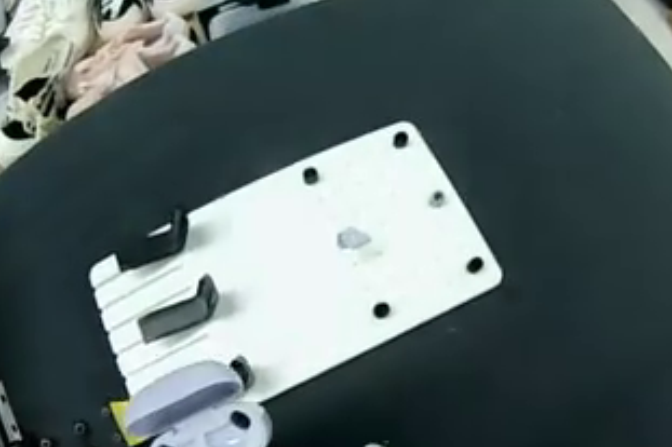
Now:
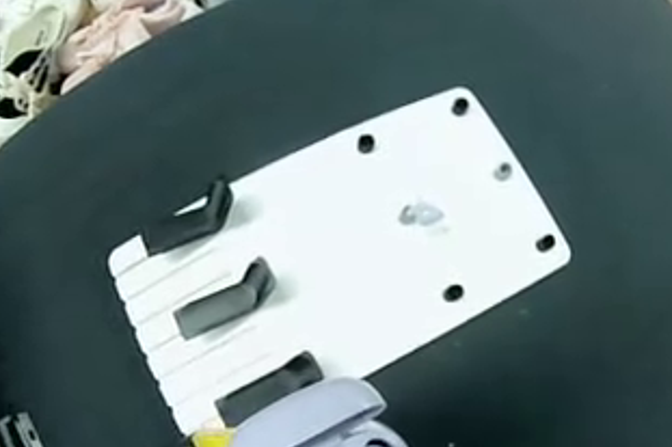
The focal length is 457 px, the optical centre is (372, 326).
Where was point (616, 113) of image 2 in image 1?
[562, 141]
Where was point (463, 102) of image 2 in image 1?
[403, 135]
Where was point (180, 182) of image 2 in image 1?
[156, 206]
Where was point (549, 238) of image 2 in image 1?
[478, 261]
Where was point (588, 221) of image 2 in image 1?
[523, 246]
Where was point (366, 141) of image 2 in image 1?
[310, 173]
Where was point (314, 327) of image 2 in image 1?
[257, 337]
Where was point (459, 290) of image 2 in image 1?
[386, 308]
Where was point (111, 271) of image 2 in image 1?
[91, 283]
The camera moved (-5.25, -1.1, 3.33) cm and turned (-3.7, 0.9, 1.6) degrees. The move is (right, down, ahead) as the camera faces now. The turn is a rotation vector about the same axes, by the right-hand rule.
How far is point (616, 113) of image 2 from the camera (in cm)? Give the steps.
Same point in image 1: (562, 141)
Lens distortion: too large to triangulate
Depth ≈ 33.8 cm
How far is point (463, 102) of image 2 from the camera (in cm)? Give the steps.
Same point in image 1: (403, 135)
Lens distortion: too large to triangulate
Depth ≈ 30.8 cm
